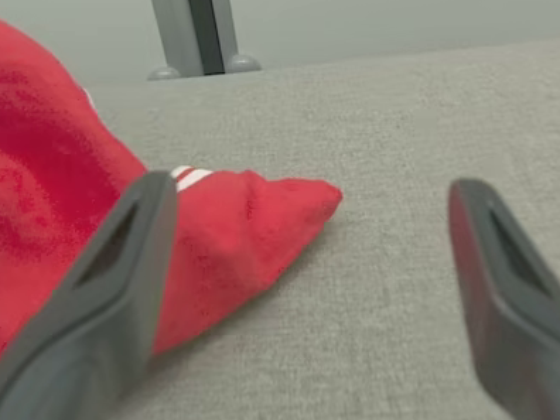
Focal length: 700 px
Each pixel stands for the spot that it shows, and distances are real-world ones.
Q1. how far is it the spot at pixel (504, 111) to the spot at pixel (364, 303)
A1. ~14.6 centimetres

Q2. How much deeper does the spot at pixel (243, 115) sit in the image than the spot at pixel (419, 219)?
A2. Depth difference is 9.6 centimetres.

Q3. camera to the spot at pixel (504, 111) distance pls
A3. Its depth is about 32.4 centimetres.

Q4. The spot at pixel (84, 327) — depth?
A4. Roughly 7.9 centimetres from the viewpoint.

